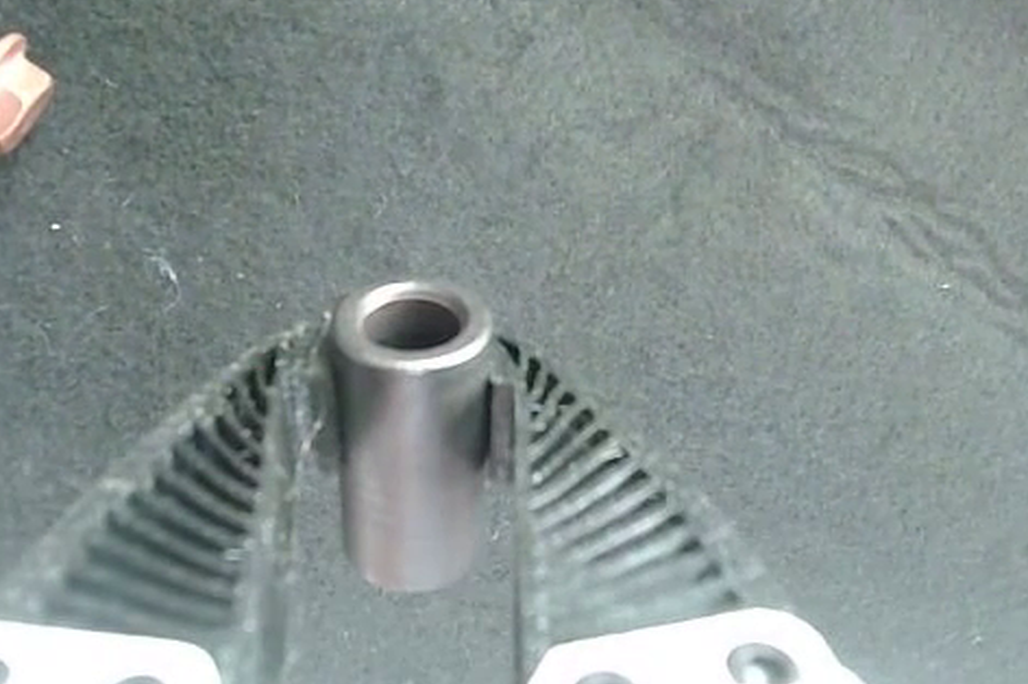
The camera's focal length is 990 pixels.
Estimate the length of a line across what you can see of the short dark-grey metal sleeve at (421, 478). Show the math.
True size ≈ 4.1 cm
Edges: (421, 284), (421, 591)
Size in pixels = 591 - 284 = 307 px
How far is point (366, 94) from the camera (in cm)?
19.7
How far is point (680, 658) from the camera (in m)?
0.077
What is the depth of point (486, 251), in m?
0.207
